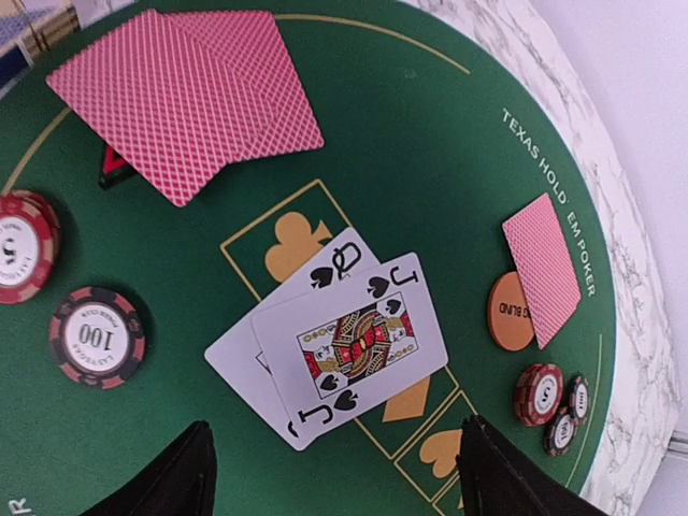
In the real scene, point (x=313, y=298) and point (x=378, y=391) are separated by 56 millimeters, point to point.
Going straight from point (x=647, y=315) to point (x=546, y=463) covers 236 millimeters.
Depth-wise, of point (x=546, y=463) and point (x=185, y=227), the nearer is point (x=185, y=227).
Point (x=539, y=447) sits 214 millimeters from the camera.
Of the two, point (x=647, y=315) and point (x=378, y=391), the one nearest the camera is point (x=378, y=391).
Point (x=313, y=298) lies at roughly 162 millimeters from the camera.
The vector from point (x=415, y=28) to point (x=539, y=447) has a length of 301 millimeters.
